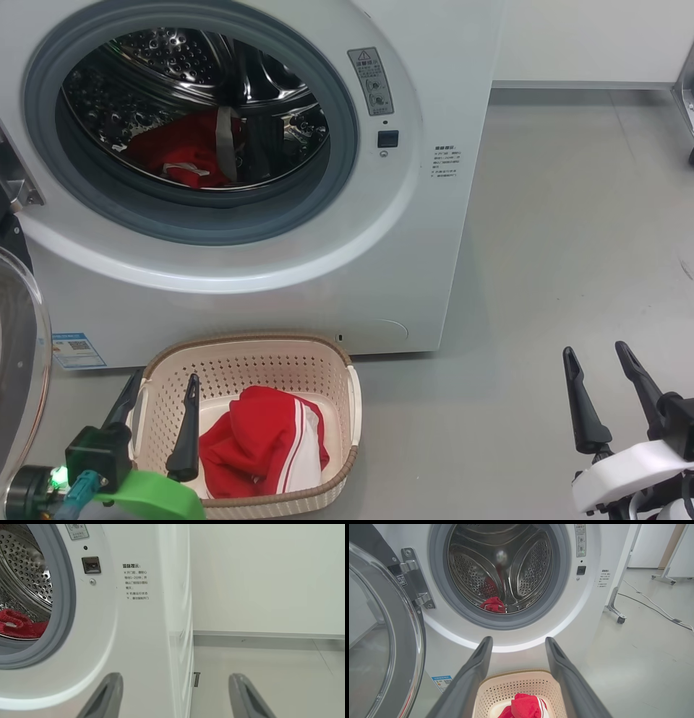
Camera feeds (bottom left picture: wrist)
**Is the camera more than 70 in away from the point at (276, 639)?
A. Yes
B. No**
B

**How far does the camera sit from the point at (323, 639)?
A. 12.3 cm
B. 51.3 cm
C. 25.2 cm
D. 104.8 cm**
D

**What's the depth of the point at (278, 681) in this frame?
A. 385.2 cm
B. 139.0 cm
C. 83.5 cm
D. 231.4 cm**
C

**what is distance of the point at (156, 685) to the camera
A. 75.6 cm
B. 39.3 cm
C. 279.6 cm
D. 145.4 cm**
B

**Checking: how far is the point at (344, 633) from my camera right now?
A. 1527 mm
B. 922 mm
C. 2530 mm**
B

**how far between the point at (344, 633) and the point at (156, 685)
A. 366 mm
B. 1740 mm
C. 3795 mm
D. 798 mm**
D

